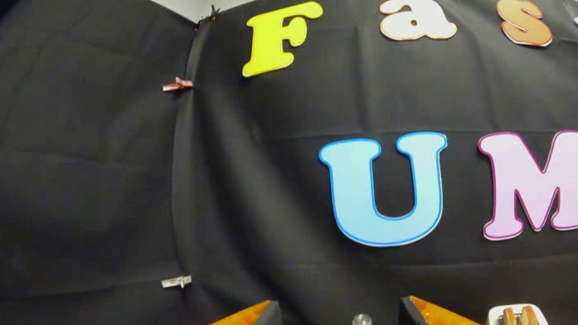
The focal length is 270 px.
1. What's the distance from my viewpoint to the spot at x=372, y=275 in centimeters?
~58.0 centimetres
2. what is distance of the spot at x=333, y=188 to the camera
In centimeters, please.
~67.2 centimetres
3. In terms of distance from the camera, does the spot at x=417, y=106 exceed the spot at x=178, y=144?
no
4. If I'm looking through this camera, how far away is the spot at x=283, y=306 in centimeters?
~66.3 centimetres
5. what is distance of the spot at x=384, y=17 to the camera
In centimeters, please.
~71.7 centimetres
